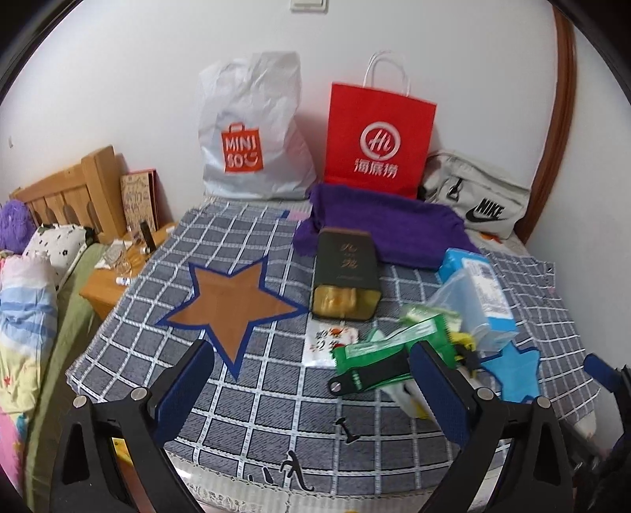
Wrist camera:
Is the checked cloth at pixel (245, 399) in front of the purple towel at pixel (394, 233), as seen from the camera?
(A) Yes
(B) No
(A)
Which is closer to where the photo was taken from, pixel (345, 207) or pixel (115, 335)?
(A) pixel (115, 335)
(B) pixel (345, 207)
(A)
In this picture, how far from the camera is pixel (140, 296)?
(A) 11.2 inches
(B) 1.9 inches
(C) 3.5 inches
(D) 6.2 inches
(A)
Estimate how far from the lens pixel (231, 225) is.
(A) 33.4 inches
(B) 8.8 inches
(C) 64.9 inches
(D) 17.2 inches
(D)
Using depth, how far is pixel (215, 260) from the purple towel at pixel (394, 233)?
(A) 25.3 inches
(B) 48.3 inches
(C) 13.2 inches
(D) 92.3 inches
(C)
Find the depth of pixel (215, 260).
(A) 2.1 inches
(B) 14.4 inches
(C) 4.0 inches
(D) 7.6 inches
(B)
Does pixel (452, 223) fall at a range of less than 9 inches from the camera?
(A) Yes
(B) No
(B)
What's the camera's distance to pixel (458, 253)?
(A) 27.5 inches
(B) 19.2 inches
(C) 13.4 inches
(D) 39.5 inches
(C)
